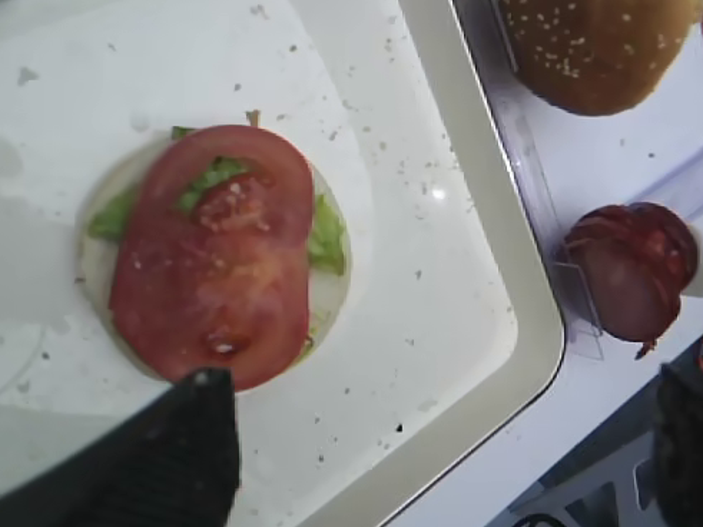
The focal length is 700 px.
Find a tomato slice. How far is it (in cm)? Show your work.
Position in the image: (209, 279)
Endpoints: (119, 253), (307, 260)
Size in the image = √((307 - 119)² + (260 - 253)²) = 188 px
True size ≈ 6.0 cm
Depth = focal length × true size / size in the image = 700 × 6.0 / 188 = 22.3 cm
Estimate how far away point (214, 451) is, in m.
0.111
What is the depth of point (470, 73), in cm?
29.1
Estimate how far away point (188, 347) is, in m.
0.233
